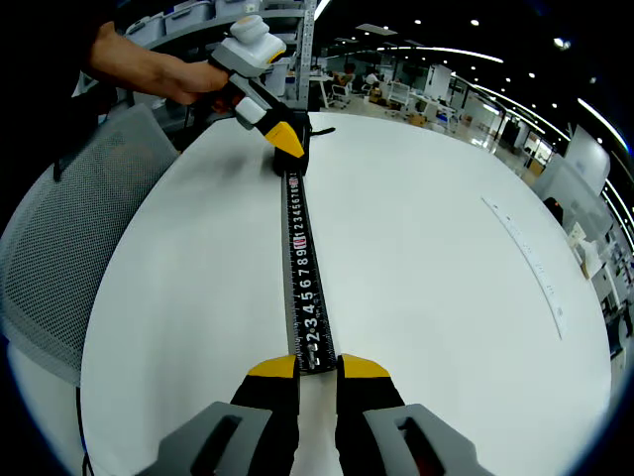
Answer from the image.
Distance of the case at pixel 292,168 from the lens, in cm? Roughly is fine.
25 cm
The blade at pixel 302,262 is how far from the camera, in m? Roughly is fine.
0.16 m
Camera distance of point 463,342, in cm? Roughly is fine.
14 cm
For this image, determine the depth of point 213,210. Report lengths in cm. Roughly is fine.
21 cm
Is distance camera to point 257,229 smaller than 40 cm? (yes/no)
yes
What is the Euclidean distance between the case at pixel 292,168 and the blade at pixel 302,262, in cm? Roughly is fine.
15 cm
